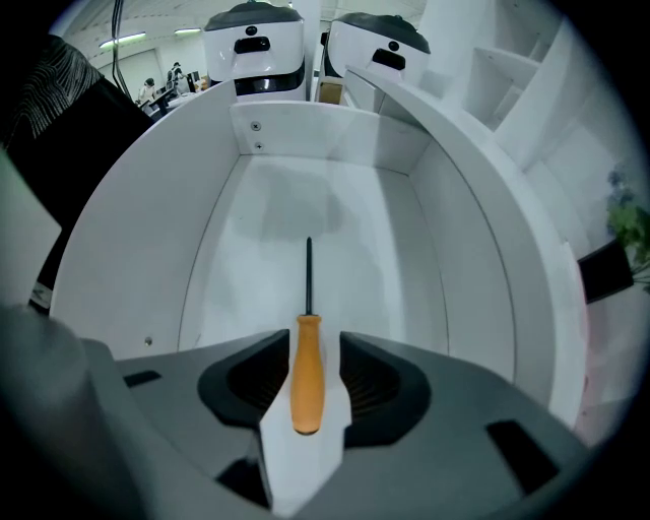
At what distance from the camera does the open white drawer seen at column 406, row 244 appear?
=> 17.1 cm
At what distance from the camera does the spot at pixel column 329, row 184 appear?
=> 19.4 cm
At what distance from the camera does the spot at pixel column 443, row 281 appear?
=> 15.5 cm
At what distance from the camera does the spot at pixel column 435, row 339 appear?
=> 13.2 cm
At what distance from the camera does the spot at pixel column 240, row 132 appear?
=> 16.9 cm
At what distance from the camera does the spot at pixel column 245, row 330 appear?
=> 12.5 cm
